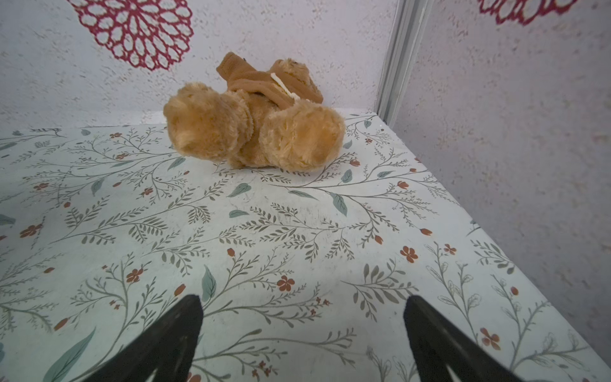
Input: Measured only along the gripper's pointing direction, how far away from the fingertips is the teddy bear at (255, 126) (m)? A rough figure will do.
Output: 0.21
Input: Before grasping the teddy bear at (255, 126), does the gripper need to go left? Reply YES or NO.
Output: YES.
Input: vertical distance from gripper axis to the teddy bear at (255, 126) (gripper frame) (m)? A rough figure will do. Count up as positive.
Output: 0.03
